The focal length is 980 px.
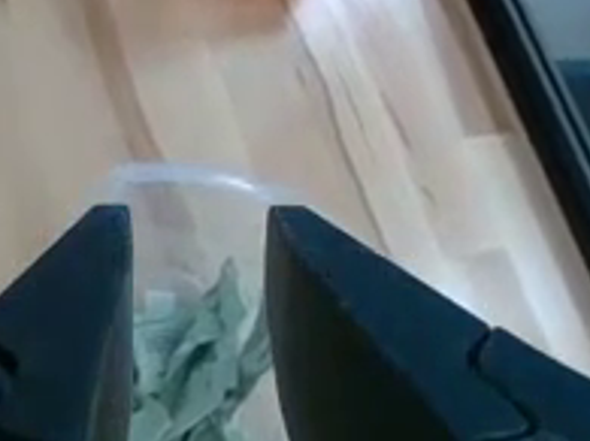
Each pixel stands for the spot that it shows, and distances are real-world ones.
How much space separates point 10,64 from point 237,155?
98 millimetres

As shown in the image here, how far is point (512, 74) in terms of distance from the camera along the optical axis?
1.699 feet

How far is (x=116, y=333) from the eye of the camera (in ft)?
0.264

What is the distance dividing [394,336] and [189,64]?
0.320 m

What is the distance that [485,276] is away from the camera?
455 mm

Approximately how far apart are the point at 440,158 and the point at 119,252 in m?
0.382

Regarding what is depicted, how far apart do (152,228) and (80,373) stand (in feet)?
0.927

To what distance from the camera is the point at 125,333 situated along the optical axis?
0.280 ft

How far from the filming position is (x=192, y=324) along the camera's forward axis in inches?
12.91

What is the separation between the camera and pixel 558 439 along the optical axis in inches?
2.65

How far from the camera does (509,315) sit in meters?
0.455

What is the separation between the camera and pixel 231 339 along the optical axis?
0.323 metres

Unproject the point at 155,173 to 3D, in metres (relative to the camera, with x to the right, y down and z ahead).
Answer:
(-0.051, -0.017, 0.358)

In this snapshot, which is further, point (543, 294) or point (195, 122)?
point (543, 294)

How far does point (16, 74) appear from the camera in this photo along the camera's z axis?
33.5 cm

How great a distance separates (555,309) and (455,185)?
71 mm

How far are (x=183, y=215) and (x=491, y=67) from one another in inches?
8.86

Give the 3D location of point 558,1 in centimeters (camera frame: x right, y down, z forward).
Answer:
(59.2, -50.6, 233.3)

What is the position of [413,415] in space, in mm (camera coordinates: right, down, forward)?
(8, 14, 77)
